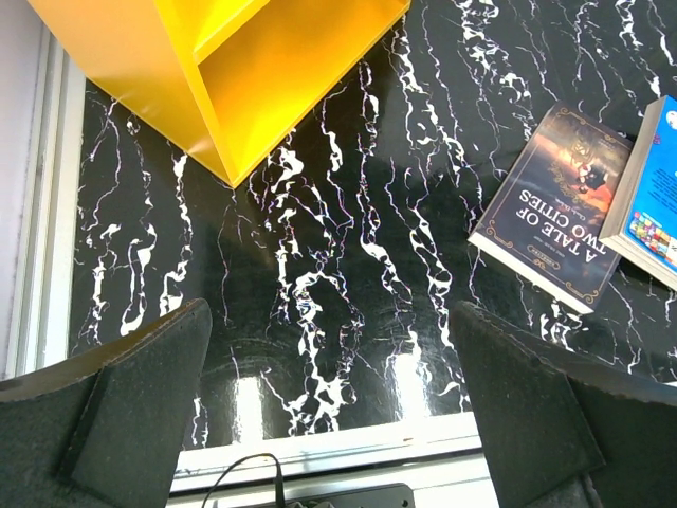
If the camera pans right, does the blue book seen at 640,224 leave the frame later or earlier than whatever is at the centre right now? Later
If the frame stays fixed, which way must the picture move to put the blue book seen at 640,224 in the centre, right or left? Left
